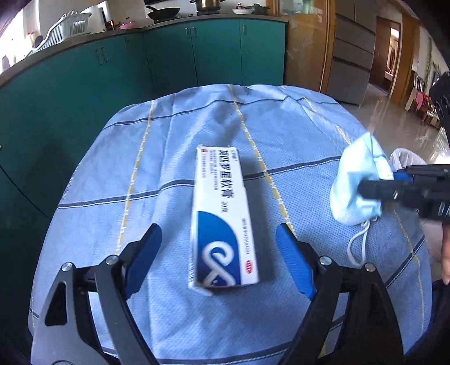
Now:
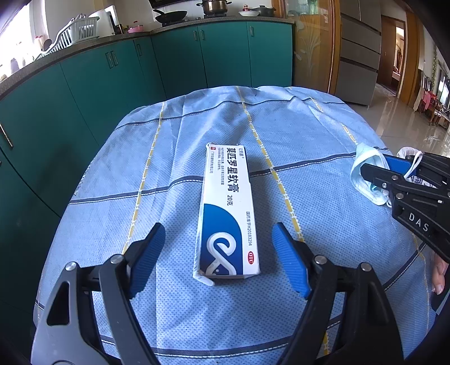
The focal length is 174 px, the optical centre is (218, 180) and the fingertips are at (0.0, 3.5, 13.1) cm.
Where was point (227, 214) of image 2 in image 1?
[222, 222]
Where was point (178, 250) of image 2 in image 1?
[169, 259]
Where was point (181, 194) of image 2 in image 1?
[172, 199]
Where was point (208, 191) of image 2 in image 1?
[201, 197]
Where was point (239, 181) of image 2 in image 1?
[233, 186]
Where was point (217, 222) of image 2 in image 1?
[212, 230]
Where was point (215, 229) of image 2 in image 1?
[210, 238]
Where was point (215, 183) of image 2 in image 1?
[208, 188]
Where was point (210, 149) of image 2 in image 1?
[202, 151]
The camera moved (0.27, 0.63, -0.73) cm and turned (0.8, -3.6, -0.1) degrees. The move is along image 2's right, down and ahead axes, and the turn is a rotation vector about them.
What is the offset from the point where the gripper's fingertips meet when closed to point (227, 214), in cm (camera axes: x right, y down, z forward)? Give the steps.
Same point in image 1: (222, 222)
Lens distortion: small
Corrected for the turn = (222, 222) rotated by (-0.8, 3.6, 0.1) degrees = (233, 225)
Disparity in y = 225 - 214 = 11 px
Pixels from centre = 225 - 180 = 45 px
Depth = (focal length * move down - pixels from centre * move ahead) / disparity = (174 * 0.63 - 45 * (-0.73)) / 11 = (109.62 - (-32.85)) / 11 = 142.47 / 11 = 13.0 cm
Right of the camera = (x - centre x) * depth / focal length = (227 - 218) * 13.0 / 174 = 0.7 cm
Down from the camera = (y - centre y) * depth / focal length = (214 - 180) * 13.0 / 174 = 2.5 cm
Offset = (right, down, depth) - fingertips = (0.7, 2.5, 13.0) - (0.0, 3.5, 13.1) = (0.7, -1.0, -0.1) cm
Would the fingertips close on that exact spot? yes
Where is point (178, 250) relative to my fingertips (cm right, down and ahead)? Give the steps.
Same point in image 1: (169, 259)
Lens distortion: too large to triangulate
Depth by eye ~ 13.4 cm
Right of the camera ~ -3.4 cm
Down from the camera ~ 5.9 cm
Offset = (right, down, depth) - fingertips = (-3.4, 5.9, 13.4) - (0.0, 3.5, 13.1) = (-3.4, 2.4, 0.3) cm
Would the fingertips close on that exact spot? no
